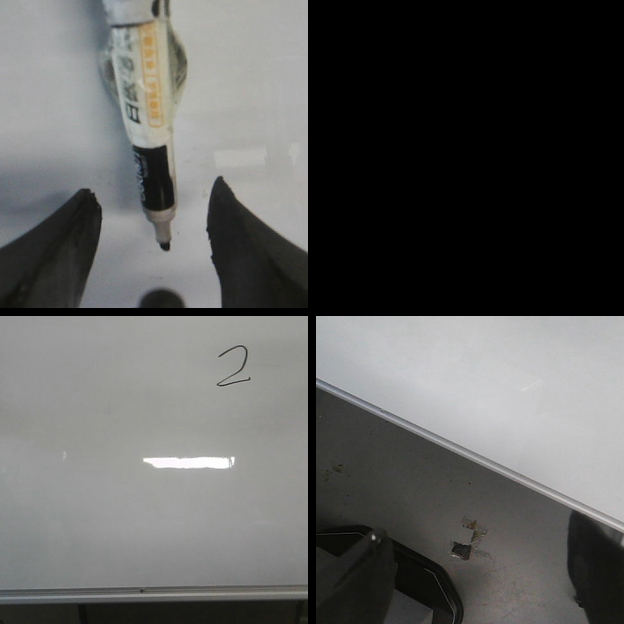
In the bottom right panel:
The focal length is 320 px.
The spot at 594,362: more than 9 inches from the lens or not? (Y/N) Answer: Y
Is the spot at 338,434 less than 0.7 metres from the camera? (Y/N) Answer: N
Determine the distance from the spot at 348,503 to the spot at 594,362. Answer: Measured in 3D, the distance from the spot at 348,503 to the spot at 594,362 is 997 millimetres.
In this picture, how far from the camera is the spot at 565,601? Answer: The distance from the camera to the spot at 565,601 is 1021 millimetres.
